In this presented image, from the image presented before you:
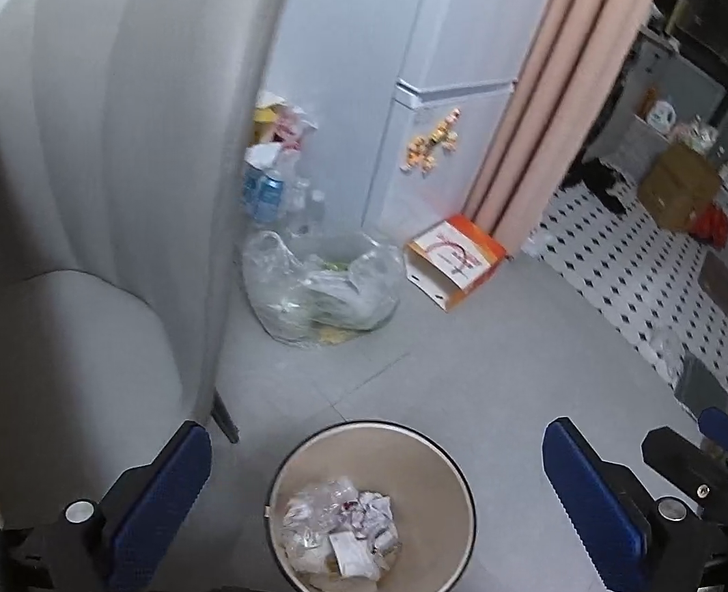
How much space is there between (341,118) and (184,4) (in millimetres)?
672

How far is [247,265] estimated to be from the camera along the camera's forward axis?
88.2 cm

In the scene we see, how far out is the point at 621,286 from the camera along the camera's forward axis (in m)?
1.47

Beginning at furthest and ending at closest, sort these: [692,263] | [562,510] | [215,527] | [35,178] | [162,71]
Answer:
[692,263], [562,510], [215,527], [35,178], [162,71]

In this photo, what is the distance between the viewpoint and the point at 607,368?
1182mm

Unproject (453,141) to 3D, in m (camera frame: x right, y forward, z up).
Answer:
(0.212, 0.947, 0.373)

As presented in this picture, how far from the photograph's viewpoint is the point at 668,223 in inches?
75.29

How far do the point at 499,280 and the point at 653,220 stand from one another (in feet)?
4.64

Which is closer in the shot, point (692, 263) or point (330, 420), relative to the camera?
point (330, 420)

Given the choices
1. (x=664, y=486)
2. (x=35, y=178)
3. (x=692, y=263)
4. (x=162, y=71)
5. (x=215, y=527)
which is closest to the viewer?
(x=162, y=71)

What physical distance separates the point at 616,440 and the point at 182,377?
3.767 feet

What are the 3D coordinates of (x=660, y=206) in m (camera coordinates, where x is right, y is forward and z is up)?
(1.685, 1.923, 0.522)

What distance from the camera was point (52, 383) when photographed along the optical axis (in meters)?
0.40

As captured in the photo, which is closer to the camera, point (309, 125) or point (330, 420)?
point (330, 420)

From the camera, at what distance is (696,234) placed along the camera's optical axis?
1968 mm

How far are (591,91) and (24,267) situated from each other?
48.73 inches

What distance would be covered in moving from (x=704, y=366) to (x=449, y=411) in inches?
48.43

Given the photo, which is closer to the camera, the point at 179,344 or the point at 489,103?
the point at 179,344

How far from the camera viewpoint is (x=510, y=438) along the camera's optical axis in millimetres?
968

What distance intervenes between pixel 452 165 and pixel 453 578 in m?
0.95

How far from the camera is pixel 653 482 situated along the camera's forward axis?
0.93 m

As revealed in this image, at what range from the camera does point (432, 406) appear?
991 mm

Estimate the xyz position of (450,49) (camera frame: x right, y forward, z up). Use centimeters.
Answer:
(16.4, 70.5, 48.0)
